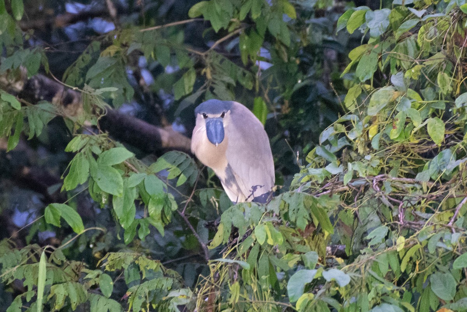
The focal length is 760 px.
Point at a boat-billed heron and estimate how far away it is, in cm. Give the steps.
Pixel: (234, 150)
Edge pixels: (206, 101), (264, 202)
Apparent size = √((264 − 206)² + (202 − 101)²) = 116 px
Real size ≈ 40.2 cm
Depth = focal length × real size / apparent size = 760 × 40.2 / 116 = 263.4 cm
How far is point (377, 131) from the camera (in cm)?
188.6
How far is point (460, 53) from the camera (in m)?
1.847
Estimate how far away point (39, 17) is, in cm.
334.2
